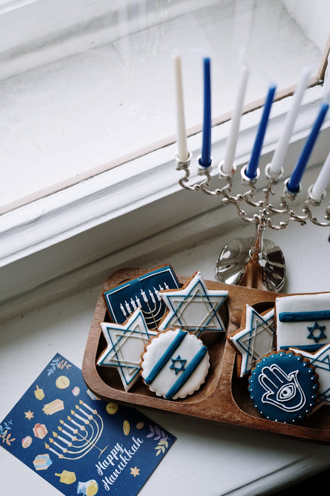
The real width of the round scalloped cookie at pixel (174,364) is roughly 6.9 cm.
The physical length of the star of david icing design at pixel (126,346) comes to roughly 8.2 cm.
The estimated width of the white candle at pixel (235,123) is 0.6 cm.
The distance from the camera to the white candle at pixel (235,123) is 54.9 cm.
